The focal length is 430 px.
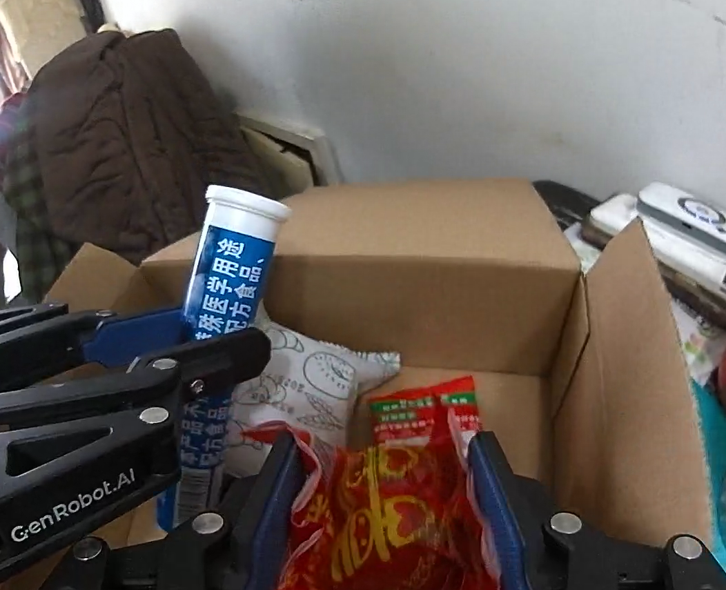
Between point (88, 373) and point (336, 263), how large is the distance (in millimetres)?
134

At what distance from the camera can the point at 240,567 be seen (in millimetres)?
64

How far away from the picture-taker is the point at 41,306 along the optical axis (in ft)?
0.453

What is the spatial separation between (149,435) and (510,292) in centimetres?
15.1

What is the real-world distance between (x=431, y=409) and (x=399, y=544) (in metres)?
0.111

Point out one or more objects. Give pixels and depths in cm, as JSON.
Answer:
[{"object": "red snack packet", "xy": [390, 539], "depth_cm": 9.5}, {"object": "white printed pouch", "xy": [320, 381], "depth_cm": 18.6}, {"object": "brown coat", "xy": [121, 132], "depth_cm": 55.0}, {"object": "red-and-green packet", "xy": [423, 408], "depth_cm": 20.6}, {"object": "white wall", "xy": [535, 29], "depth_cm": 28.9}]

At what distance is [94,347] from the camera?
5.06 inches

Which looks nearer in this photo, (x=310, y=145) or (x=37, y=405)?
(x=37, y=405)

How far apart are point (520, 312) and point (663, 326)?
9.1 centimetres

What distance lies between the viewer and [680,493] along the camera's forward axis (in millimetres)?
67

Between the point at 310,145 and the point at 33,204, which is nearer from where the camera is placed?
the point at 33,204

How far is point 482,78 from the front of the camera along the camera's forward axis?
372 millimetres

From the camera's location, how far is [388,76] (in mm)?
485

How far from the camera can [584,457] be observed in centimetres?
13.1

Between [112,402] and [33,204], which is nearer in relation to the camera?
[112,402]

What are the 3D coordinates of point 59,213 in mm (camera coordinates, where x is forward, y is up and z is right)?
(507, 130, -454)

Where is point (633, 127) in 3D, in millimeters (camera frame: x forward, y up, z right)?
(271, 140, 213)

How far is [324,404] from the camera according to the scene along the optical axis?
0.183m
